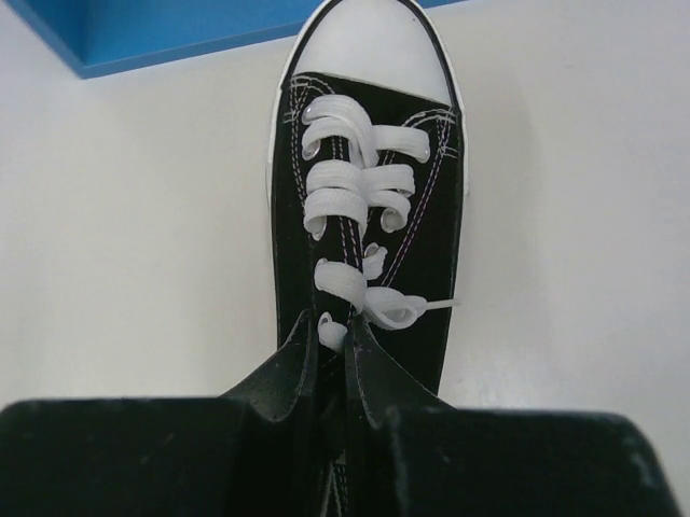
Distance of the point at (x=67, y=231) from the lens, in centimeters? 31
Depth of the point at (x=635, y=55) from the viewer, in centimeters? 31
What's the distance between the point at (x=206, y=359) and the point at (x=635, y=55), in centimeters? 37
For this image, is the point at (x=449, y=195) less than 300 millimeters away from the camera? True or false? true
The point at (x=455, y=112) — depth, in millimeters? 170
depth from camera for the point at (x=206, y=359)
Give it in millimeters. 268
